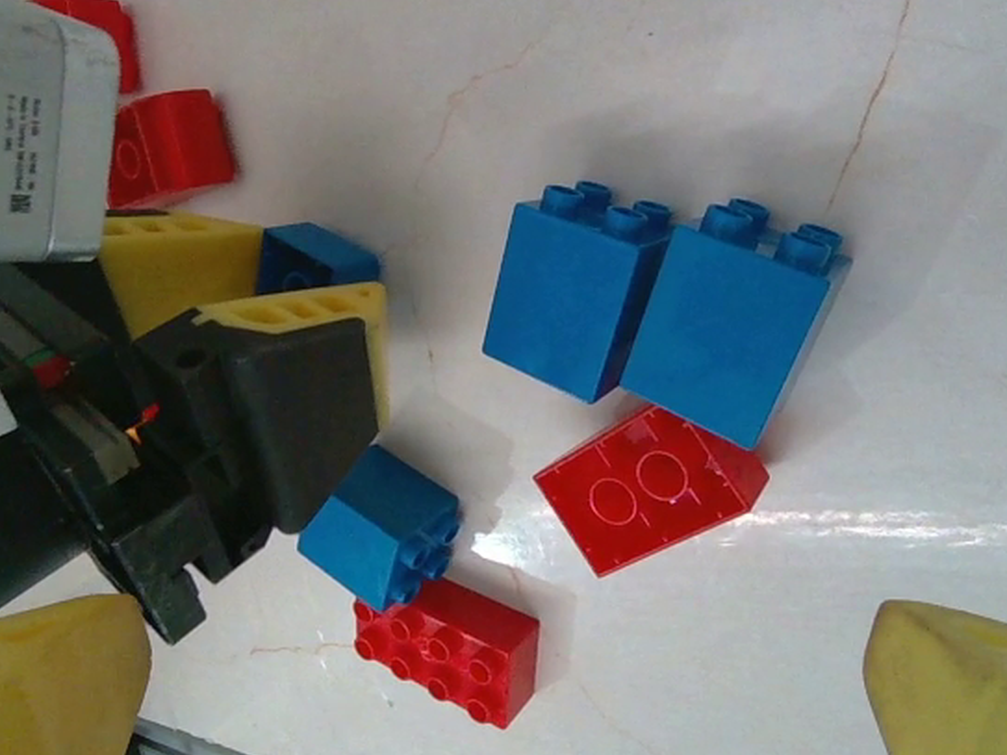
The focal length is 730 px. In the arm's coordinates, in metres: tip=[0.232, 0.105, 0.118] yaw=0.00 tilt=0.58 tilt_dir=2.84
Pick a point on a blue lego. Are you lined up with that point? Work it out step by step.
Blue lego: at (381, 525)
Spot straight below the gripper: (706, 429)
Gap right in the picture ≈ -0.094 m
Gap up in the picture ≈ -0.050 m
Picture right, in the arm's axes = (cos(yaw), sin(yaw)) = (cos(0.00), sin(0.00)) = (1.000, 0.000)
Picture up, in the arm's axes = (-sin(yaw), cos(yaw)) = (0.000, 1.000)
Move = gap right × picture right + gap up × picture up = -0.094 × (1.000, 0.000) + (-0.050) × (0.000, 1.000) = (-0.094, -0.050) m
Goal = tip + move = (0.232, 0.105) + (-0.094, -0.050) = (0.138, 0.055) m
Length of the move = √((-0.094)² + (-0.050)²) = 0.106 m
Lined up (within 0.02 m)? 0.106 ≥ 0.02, so no
